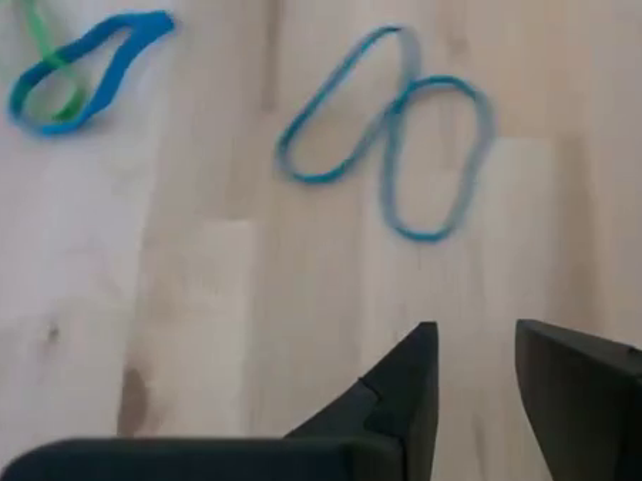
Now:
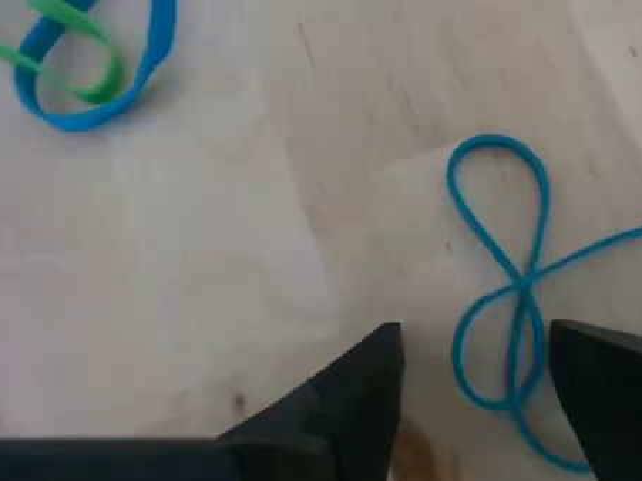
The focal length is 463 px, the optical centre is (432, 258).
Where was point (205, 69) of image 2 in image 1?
[127, 121]
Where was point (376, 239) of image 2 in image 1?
[174, 263]
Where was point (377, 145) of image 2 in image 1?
[202, 205]
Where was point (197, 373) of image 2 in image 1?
[40, 305]
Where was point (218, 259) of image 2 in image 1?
[82, 242]
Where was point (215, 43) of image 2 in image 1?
[140, 107]
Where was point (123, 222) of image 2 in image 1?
[40, 200]
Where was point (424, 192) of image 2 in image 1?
[215, 244]
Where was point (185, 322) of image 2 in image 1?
[47, 272]
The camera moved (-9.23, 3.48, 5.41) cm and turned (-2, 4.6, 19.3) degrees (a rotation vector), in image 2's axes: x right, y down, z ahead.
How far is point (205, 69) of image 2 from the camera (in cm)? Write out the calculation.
Same point in image 1: (127, 121)
Lens distortion: small
Corrected for the turn = (127, 121) rotated by (2, -4.6, -19.3) degrees = (35, 218)
Shift in x = 35 - 205 = -170 px
Pixels from centre = 35 - 432 = -397 px
Depth = (focal length * move right - pixels from centre * move ahead) / shift = (463 * (-9.23) - (-397) * 5.41) / (-170) = (-4273.49 - (-2147.77)) / (-170) = -2125.72 / (-170) = 12.5 cm
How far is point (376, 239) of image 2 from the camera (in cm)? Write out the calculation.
Same point in image 1: (174, 263)
Lens distortion: small
Corrected for the turn = (174, 263) rotated by (2, -4.6, -19.3) degrees = (139, 342)
Shift in x = 139 - 376 = -237 px
Pixels from centre = 139 - 432 = -293 px
Depth = (focal length * move right - pixels from centre * move ahead) / shift = (463 * (-9.23) - (-293) * 5.41) / (-237) = (-4273.49 - (-1585.13)) / (-237) = -2688.36 / (-237) = 11.3 cm
